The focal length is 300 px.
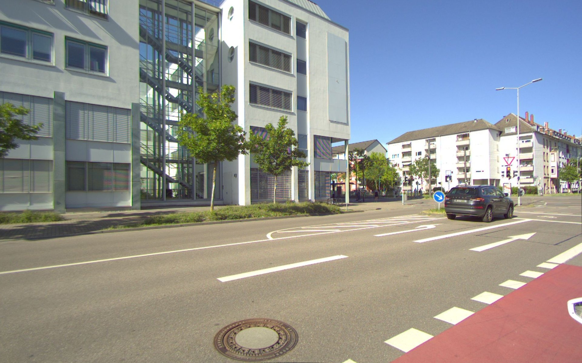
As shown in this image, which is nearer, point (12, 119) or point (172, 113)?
point (12, 119)

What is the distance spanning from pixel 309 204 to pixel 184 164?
1569 centimetres

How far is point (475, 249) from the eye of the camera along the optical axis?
281 inches

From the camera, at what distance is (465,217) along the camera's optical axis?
13725 mm

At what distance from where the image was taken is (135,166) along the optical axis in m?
20.1

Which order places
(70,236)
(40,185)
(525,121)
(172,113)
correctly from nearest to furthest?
1. (70,236)
2. (40,185)
3. (172,113)
4. (525,121)

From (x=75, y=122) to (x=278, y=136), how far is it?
42.4 feet

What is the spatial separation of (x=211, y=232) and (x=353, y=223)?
5578mm

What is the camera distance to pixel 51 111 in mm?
17515

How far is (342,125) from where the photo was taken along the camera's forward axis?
32.7m

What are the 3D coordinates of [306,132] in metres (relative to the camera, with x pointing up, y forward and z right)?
(4.91, 29.65, 1.32)

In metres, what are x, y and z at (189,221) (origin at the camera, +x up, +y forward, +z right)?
(-1.66, 13.66, -4.75)

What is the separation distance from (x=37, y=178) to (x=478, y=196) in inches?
920

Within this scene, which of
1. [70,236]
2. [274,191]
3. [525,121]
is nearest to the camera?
[70,236]

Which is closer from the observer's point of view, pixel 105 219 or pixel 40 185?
pixel 105 219

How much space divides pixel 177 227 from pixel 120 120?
11.9 metres

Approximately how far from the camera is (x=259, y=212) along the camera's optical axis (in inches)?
662

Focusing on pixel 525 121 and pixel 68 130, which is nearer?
pixel 68 130

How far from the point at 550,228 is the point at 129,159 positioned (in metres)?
22.5

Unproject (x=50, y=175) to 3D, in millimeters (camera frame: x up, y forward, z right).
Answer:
(469, 17527, -14273)

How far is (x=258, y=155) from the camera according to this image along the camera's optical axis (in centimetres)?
2294

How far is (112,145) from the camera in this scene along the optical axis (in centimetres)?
1939

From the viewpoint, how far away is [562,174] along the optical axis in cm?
6886
